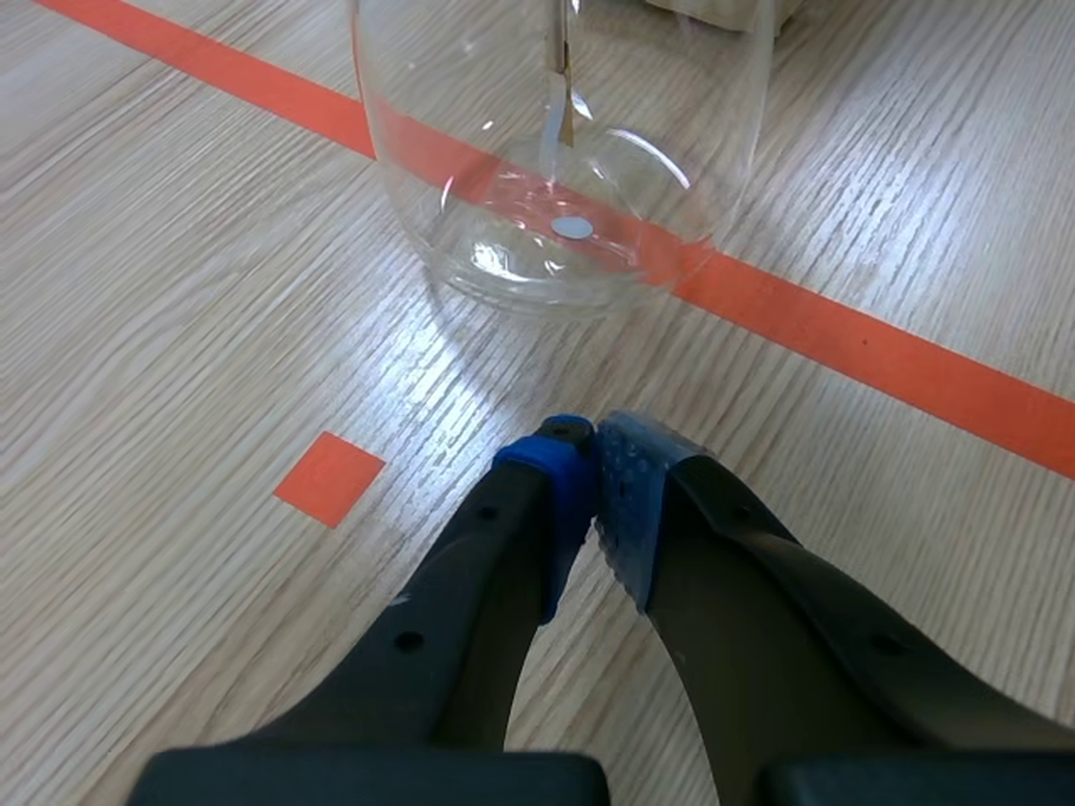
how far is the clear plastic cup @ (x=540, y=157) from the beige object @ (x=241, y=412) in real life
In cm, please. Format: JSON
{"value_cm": 11.8}
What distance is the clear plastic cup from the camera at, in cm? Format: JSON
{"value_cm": 20.8}
